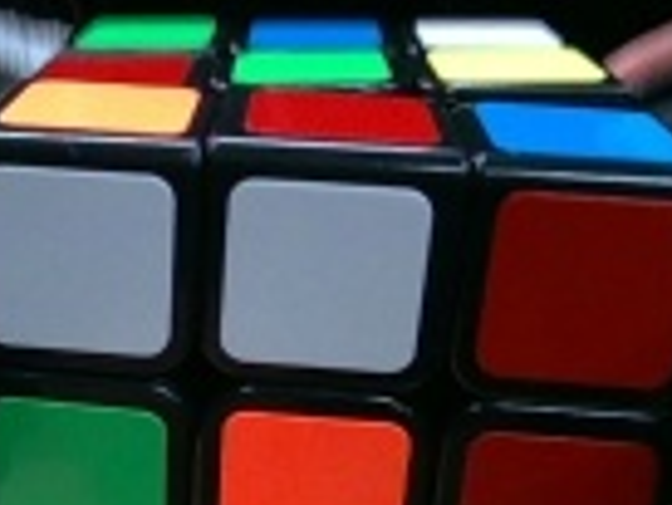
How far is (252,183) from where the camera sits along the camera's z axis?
0.08 metres

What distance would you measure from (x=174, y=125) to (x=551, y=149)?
30 mm

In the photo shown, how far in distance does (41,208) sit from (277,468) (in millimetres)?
29

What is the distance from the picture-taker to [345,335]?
86mm

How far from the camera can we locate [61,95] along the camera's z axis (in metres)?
0.09

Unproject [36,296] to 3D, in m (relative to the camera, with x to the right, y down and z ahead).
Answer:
(-0.024, 0.004, 0.084)

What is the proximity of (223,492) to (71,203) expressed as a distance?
28mm

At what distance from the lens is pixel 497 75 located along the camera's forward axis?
0.332ft

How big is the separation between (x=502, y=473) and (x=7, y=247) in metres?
0.04

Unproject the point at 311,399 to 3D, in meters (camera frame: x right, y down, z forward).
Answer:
(-0.002, 0.012, 0.087)

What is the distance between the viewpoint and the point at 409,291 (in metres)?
0.08

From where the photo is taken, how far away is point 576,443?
0.290 ft

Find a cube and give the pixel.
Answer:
(340, 399)

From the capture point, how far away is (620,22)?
126.4 centimetres

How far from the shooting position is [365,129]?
8.5 cm
